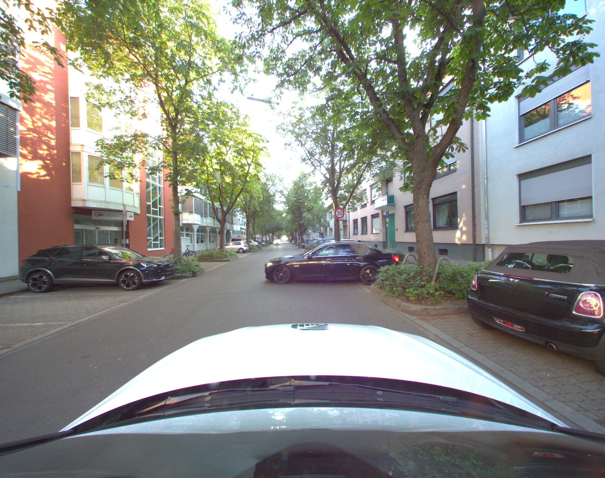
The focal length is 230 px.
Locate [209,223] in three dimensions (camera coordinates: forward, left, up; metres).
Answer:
(28.96, 12.49, 1.73)

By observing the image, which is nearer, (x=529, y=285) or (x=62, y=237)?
(x=529, y=285)

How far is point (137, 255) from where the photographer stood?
8719mm

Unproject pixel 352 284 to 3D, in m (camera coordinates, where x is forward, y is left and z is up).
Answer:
(7.57, -1.54, -1.56)

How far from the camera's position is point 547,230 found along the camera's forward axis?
25.6 feet

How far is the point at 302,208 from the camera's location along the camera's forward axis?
4132cm

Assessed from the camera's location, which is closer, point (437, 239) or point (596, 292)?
point (596, 292)

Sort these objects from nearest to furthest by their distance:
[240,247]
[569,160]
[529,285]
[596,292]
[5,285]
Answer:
[596,292]
[529,285]
[569,160]
[5,285]
[240,247]

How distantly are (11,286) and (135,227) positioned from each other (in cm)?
960

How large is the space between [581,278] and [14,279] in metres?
16.1

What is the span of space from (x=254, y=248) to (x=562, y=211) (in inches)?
1162

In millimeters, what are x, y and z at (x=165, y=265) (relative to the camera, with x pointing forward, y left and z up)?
(8409, 5251, -1032)

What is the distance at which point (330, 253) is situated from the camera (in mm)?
7814

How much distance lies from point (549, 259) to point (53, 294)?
12.0 metres

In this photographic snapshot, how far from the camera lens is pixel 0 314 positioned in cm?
512

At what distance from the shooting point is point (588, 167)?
22.2ft

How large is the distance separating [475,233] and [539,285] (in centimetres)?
933

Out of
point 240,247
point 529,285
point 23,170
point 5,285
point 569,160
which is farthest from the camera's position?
point 240,247

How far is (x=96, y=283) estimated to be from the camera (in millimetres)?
7601

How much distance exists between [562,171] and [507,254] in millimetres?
7031

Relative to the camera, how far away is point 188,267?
1048 cm

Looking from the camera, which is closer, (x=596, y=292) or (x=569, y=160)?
(x=596, y=292)

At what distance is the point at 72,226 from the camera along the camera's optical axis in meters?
11.8
